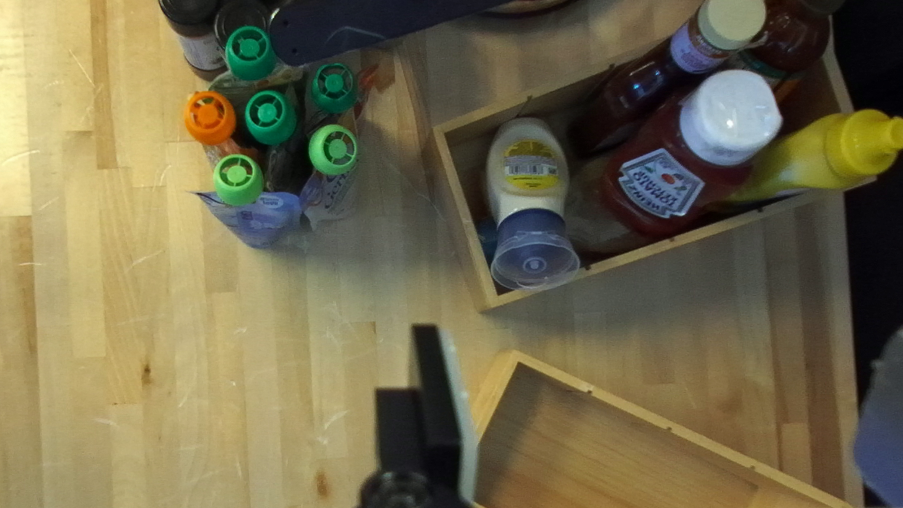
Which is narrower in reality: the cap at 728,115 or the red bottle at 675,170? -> the cap
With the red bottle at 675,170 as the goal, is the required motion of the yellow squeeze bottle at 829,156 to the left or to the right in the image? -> left
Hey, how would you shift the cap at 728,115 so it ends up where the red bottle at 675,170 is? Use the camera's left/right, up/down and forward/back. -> left 0.9 centimetres; down 1.9 centimetres; forward 5.3 centimetres
